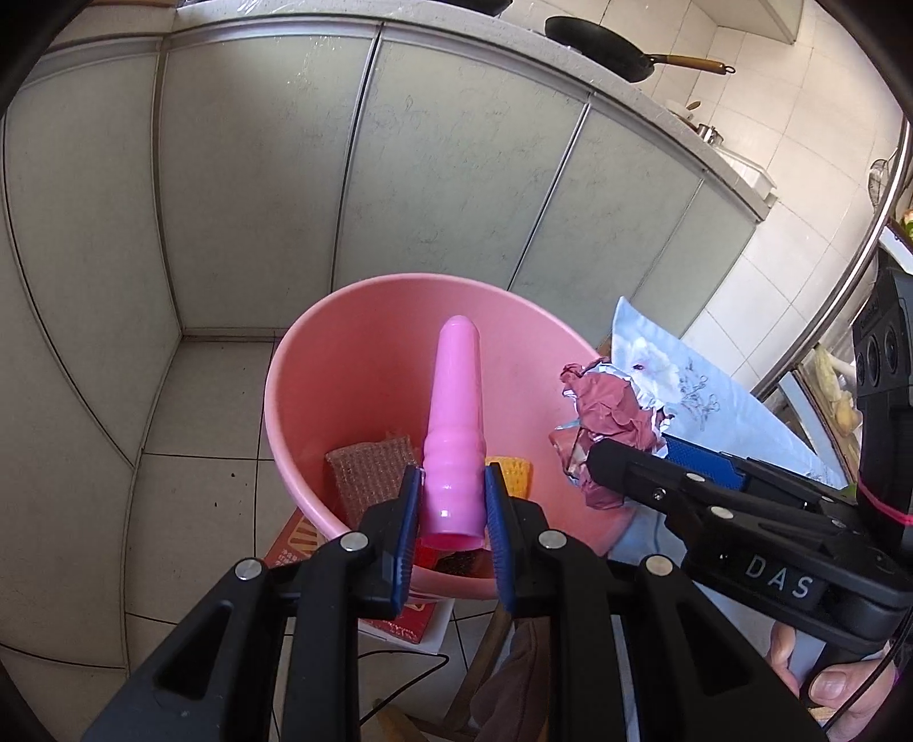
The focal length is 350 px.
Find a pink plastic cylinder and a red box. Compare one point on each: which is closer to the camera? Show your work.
Pink plastic cylinder: pixel (453, 411), depth ≈ 13.3 cm
Red box: pixel (411, 616), depth ≈ 29.5 cm
Depths: 13.3 < 29.5
Closer: pink plastic cylinder
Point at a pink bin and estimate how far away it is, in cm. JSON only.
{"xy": [354, 342], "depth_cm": 25.0}
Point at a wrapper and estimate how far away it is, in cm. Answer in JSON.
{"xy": [604, 411], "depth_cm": 14.5}
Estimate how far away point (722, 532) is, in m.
0.064
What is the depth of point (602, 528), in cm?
15.9
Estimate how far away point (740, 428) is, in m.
0.277
